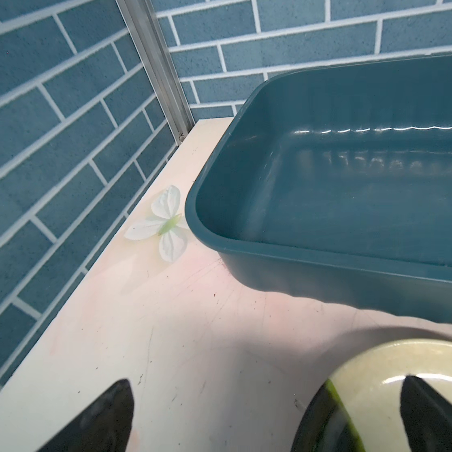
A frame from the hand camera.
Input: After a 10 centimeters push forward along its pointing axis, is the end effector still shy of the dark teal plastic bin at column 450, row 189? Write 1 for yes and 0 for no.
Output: 1
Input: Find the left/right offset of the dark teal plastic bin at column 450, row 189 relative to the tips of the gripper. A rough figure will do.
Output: 17 centimeters right.
